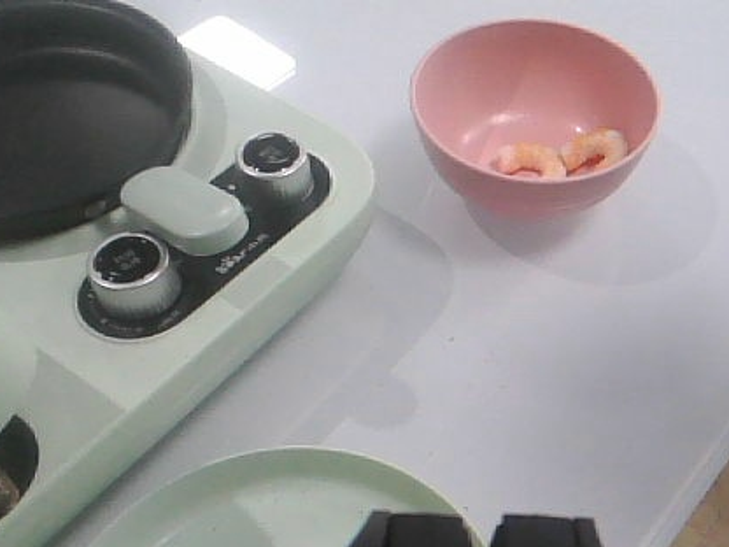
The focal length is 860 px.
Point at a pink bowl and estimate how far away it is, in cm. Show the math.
Pixel: (503, 83)
Opposite edges: (416, 118), (658, 118)
Size in the image = 658 - 416 = 242 px
Physical size: about 13.1 cm
Distance = focal length * physical size / size in the image = 860 * 13.1 / 242 = 46.6 cm
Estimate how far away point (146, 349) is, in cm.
35.9
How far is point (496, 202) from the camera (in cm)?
44.8
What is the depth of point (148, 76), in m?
0.458
